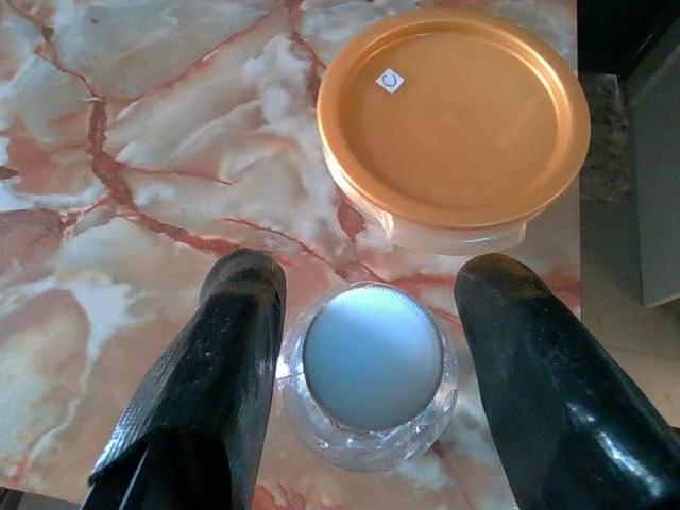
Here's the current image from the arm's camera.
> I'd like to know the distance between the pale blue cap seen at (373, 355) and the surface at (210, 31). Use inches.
12.1
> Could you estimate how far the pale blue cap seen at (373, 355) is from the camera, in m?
0.084
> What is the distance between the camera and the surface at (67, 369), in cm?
22.0
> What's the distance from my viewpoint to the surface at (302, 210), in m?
0.251
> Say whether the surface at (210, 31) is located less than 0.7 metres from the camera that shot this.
Yes
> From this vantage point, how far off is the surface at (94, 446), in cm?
20.6
